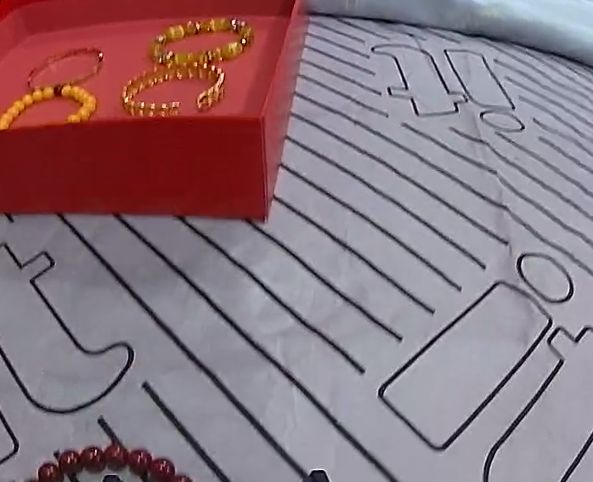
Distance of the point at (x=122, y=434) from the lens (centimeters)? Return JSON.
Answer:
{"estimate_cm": 15}
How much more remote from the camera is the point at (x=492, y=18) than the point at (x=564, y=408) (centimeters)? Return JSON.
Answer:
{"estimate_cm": 19}
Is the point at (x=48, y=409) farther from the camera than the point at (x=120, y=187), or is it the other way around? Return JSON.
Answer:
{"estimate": "point at (x=120, y=187)"}
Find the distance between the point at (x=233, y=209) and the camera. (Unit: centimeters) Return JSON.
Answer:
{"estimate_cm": 21}
